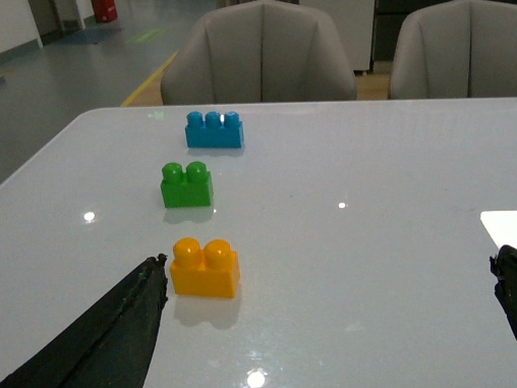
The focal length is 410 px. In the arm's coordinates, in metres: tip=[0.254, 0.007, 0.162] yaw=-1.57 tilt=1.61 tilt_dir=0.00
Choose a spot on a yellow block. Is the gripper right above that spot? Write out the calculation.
Yellow block: pixel (204, 267)
Spot straight below the gripper: below the picture
Gap right in the picture ≈ -0.080 m
Gap up in the picture ≈ 0.226 m
Picture right, in the arm's axes = (cos(yaw), sin(yaw)) = (cos(-1.57), sin(-1.57)) = (0.001, -1.000)
Picture up, in the arm's axes = (-sin(yaw), cos(yaw)) = (1.000, 0.001)
Move = gap right · picture right + gap up · picture up = -0.080 · (0.001, -1.000) + 0.226 · (1.000, 0.001) = (0.226, 0.080) m
New position = tip + move = (0.254, 0.007) + (0.226, 0.080) = (0.480, 0.087) m
Length of the move = √(0.226² + 0.080²) = 0.240 m
Lined up (within 0.02 m)? 0.240 ≥ 0.02, so no
